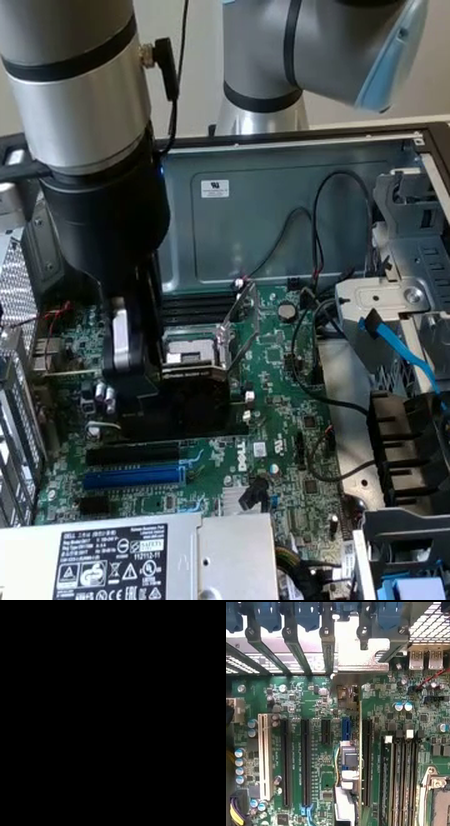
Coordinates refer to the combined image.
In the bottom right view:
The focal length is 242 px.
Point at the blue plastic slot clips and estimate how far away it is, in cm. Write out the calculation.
Pixel: (267, 612)
Opposite edges: (255, 615), (279, 612)
Size in the image = sqrt((279 - 255)**2 + (615 - 612)**2) = 24 px
True size ~ 1.1 cm
Distance = focal length * true size / size in the image = 242 * 1.1 / 24 = 11.1 cm
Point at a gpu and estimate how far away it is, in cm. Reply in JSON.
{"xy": [343, 805], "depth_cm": 12.9}
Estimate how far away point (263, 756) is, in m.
0.237
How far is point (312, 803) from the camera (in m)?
0.252
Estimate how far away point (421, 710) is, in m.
0.241
